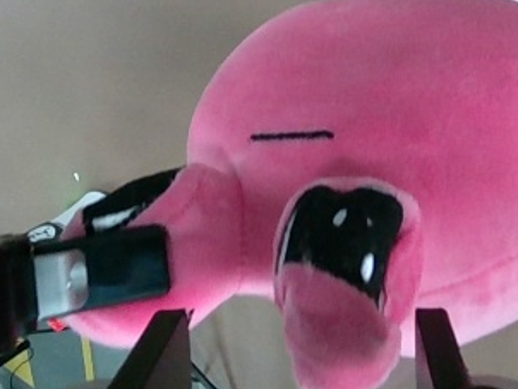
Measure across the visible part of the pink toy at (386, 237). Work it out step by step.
Real span ≈ 14.0 cm
Opposite edges: (214, 74), (488, 334)
Span in the image = √((488 - 214)² + (334 - 74)²) = 378 px
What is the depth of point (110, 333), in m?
0.201
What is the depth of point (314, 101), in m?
0.220
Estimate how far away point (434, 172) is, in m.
0.207
